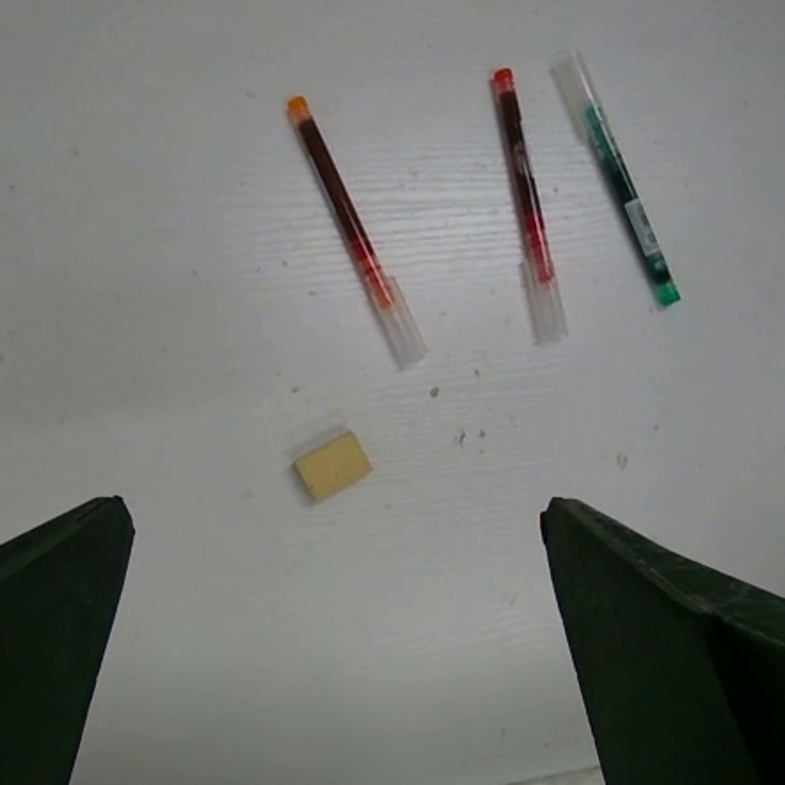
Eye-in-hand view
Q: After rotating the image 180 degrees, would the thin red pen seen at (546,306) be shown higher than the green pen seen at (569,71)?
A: yes
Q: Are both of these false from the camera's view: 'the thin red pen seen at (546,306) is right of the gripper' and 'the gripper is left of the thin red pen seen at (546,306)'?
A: no
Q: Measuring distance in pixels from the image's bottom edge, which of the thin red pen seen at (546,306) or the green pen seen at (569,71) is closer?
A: the thin red pen
